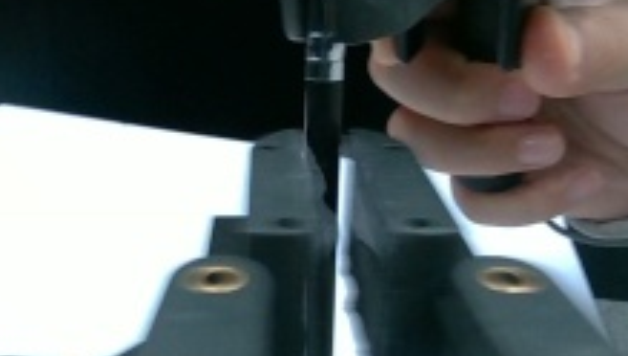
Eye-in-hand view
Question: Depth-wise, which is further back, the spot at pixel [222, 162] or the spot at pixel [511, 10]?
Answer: spot at pixel [222, 162]

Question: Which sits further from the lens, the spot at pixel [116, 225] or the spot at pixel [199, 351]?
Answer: spot at pixel [116, 225]

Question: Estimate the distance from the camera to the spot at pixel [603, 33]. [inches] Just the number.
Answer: 6.6

